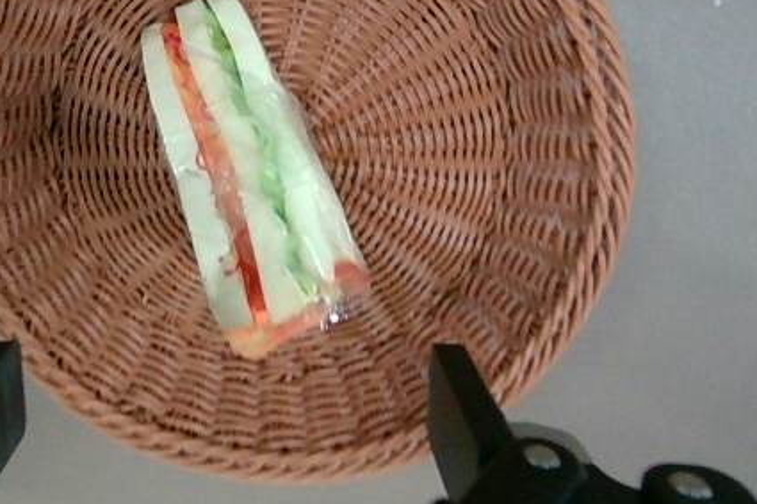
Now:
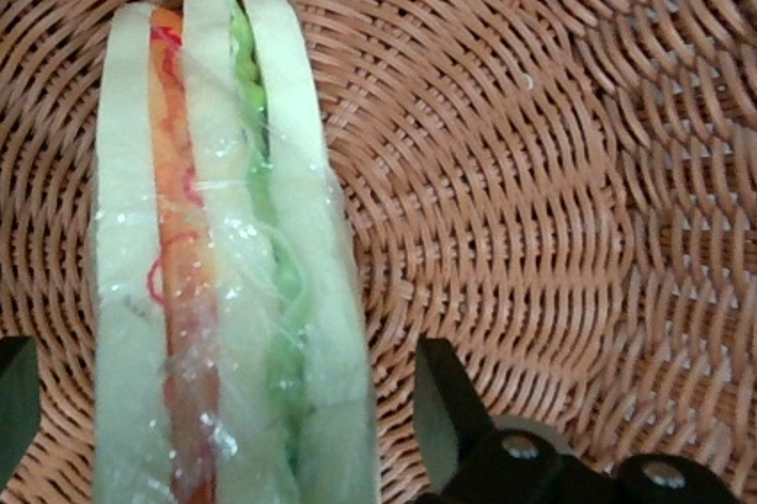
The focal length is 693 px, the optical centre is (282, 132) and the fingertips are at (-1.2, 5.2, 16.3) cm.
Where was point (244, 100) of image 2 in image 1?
[222, 60]
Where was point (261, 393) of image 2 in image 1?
[259, 192]
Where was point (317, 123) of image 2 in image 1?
[265, 60]
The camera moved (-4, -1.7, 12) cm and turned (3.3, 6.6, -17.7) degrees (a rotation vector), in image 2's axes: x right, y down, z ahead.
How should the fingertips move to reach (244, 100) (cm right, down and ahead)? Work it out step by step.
In image 1: (222, 60)
Lens distortion: small
Corrected for the turn = (222, 60) rotated by (-3.3, -6.6, 17.7) degrees = (161, 72)
Disparity in x = 161 - 244 = -83 px
Pixels from centre = 161 - 282 = -121 px
Depth = (focal length * move right - pixels from centre * move ahead) / disparity = (693 * (-4) - (-121) * 12) / (-83) = (-2772 - (-1452)) / (-83) = -1320 / (-83) = 15.9 cm
Right of the camera = (x - centre x) * depth / focal length = (244 - 282) * 15.9 / 693 = -0.9 cm
Down from the camera = (y - centre y) * depth / focal length = (100 - 132) * 15.9 / 693 = -0.7 cm
Offset = (right, down, depth) - fingertips = (-0.9, -0.7, 15.9) - (-1.2, 5.2, 16.3) = (0.3, -5.9, -0.4) cm
Between the fingers? no
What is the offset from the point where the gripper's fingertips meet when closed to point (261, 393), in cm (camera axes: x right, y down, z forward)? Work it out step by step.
In image 1: (259, 192)
Lens distortion: small
Corrected for the turn = (259, 192) rotated by (-3.3, -6.6, 17.7) degrees = (156, 210)
Disparity in y = 210 - 393 = -183 px
Pixels from centre = 210 - 132 = 78 px
Depth = (focal length * move down - pixels from centre * move ahead) / disparity = (693 * (-1.7) - 78 * 12) / (-183) = (-1178.1 - 936) / (-183) = -2114.1 / (-183) = 11.6 cm
Right of the camera = (x - centre x) * depth / focal length = (261 - 282) * 11.6 / 693 = -0.4 cm
Down from the camera = (y - centre y) * depth / focal length = (393 - 132) * 11.6 / 693 = 4.4 cm
Offset = (right, down, depth) - fingertips = (-0.4, 4.4, 11.6) - (-1.2, 5.2, 16.3) = (0.8, -0.8, -4.7) cm
Between the fingers? maybe
